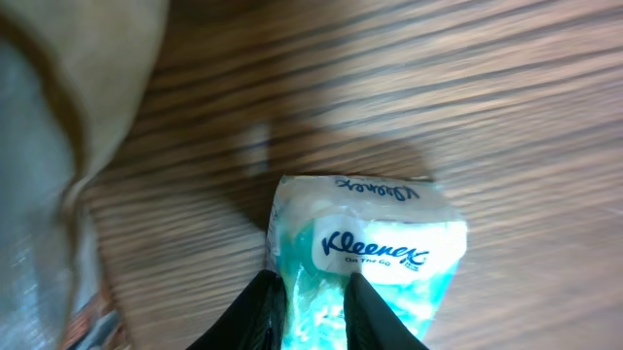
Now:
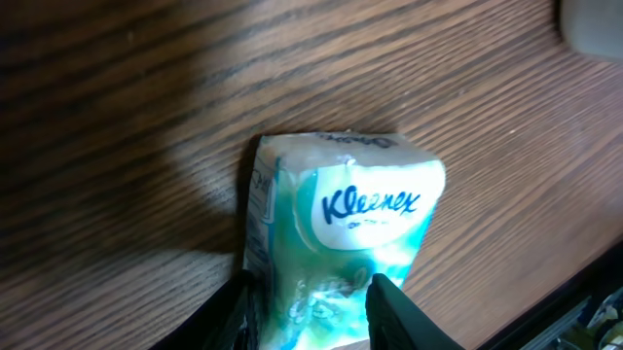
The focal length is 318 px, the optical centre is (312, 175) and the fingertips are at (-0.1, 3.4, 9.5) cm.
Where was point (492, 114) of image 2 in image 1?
[598, 189]
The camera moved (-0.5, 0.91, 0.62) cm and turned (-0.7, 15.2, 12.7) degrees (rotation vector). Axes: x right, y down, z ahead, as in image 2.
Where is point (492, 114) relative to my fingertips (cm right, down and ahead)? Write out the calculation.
Same point in image 1: (598, 189)
Lens distortion: small
Corrected for the turn = (598, 189) rotated by (0.7, -15.2, -12.7) degrees = (470, 139)
Disparity in y = 139 - 114 = 25 px
Pixels from centre = 139 - 175 = -36 px
Depth = (focal length * move down - pixels from centre * move ahead) / disparity = (318 * 0.91 - (-36) * 0.62) / 25 = (289.38 - (-22.32)) / 25 = 311.7 / 25 = 12.5 cm
Right of the camera = (x - centre x) * depth / focal length = (492 - 312) * 12.5 / 318 = 7.1 cm
Down from the camera = (y - centre y) * depth / focal length = (114 - 175) * 12.5 / 318 = -2.4 cm
Offset = (right, down, depth) - fingertips = (7.1, -2.4, 12.5) - (-0.1, 3.4, 9.5) = (7.2, -5.8, 3.0) cm
Between the fingers? no
